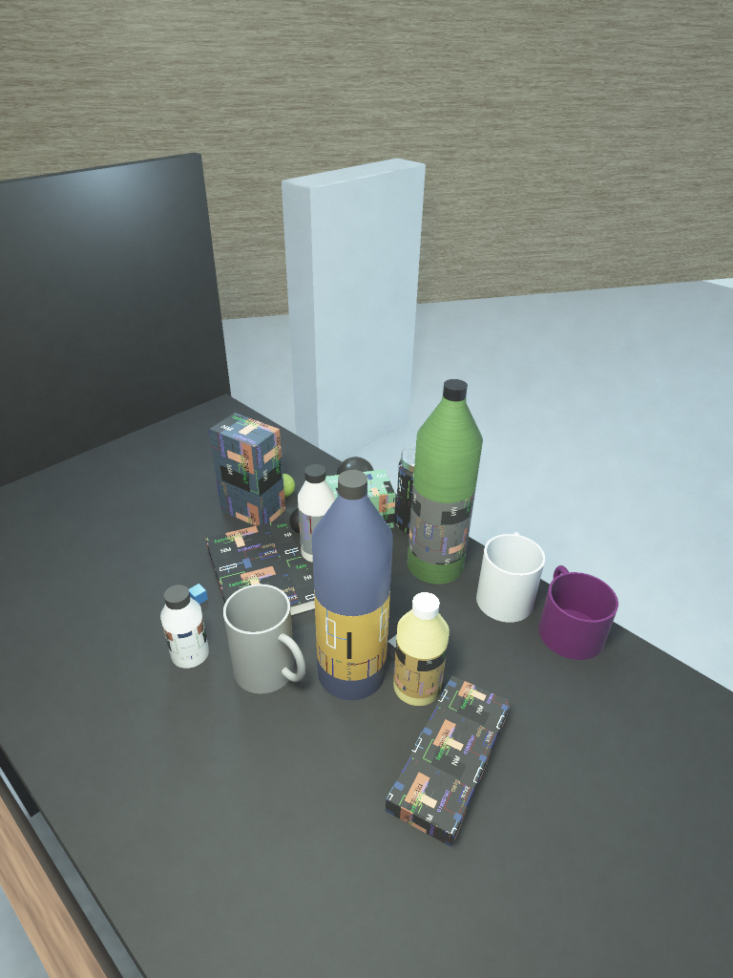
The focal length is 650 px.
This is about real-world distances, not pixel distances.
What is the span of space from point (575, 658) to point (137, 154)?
3452mm

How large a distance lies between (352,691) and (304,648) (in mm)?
104

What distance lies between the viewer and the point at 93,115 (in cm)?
317.3

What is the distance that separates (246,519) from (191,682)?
0.315m

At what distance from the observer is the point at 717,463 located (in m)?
2.799

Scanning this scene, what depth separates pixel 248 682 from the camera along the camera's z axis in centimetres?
80.1

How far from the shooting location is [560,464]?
2.772 meters

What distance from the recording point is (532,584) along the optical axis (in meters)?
0.873

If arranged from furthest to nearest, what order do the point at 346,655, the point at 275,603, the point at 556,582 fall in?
the point at 556,582 > the point at 275,603 > the point at 346,655

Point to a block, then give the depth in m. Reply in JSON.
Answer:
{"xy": [198, 593], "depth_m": 0.919}

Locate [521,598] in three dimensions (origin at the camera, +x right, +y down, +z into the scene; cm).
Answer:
(21.2, 14.9, 88.3)

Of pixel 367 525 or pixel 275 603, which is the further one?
pixel 275 603

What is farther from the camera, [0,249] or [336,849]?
[0,249]

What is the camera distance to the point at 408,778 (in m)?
0.699

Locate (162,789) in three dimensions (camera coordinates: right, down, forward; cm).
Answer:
(-22.4, 33.1, 71.2)

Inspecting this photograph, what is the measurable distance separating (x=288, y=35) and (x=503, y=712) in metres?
3.513

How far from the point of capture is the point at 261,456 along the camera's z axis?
983mm

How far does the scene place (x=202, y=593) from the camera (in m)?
0.922
